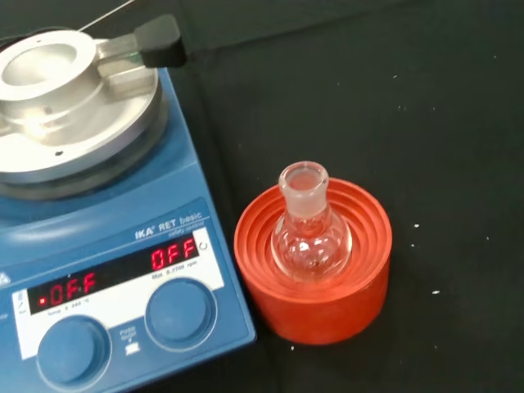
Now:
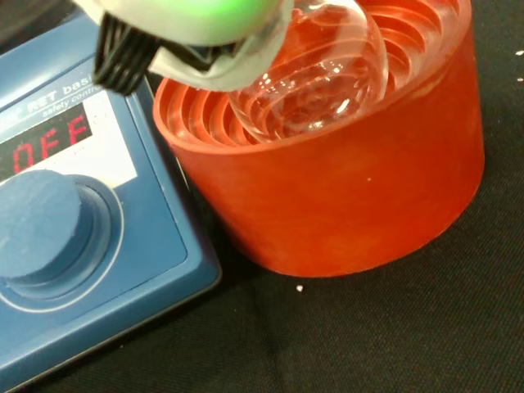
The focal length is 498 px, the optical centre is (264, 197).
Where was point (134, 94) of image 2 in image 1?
[222, 235]
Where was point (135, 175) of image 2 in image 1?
[223, 285]
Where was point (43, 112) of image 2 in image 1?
[169, 233]
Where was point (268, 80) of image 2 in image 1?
[294, 249]
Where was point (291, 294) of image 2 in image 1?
[287, 350]
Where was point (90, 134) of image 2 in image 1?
[198, 255]
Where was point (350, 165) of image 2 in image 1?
[330, 311]
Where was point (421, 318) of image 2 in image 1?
[345, 373]
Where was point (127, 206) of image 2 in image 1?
[218, 302]
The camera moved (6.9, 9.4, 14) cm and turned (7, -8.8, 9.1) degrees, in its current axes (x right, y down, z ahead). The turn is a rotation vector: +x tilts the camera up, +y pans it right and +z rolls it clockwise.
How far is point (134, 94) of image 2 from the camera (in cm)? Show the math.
In image 1: (222, 235)
Lens distortion: small
Without the rotation = (222, 235) rotated by (-7, 8.8, -9.1) degrees = (310, 297)
Disparity in y = 297 - 94 = 203 px
Pixels from centre = 297 - 197 = 100 px
Depth = (focal length * move down - pixels from centre * move ahead) / disparity = (498 * 9.4 - 100 * 14) / 203 = (4681.2 - 1400) / 203 = 3281.2 / 203 = 16.2 cm
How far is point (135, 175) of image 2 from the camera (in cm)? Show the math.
In image 1: (223, 285)
Lens distortion: small
Without the rotation = (223, 285) rotated by (-7, 8.8, -9.1) degrees = (319, 349)
Disparity in x = 319 - 135 = 184 px
Pixels from centre = 319 - 264 = 55 px
Depth = (focal length * move right - pixels from centre * move ahead) / disparity = (498 * 6.9 - 55 * 14) / 184 = (3436.2 - 770) / 184 = 2666.2 / 184 = 14.5 cm
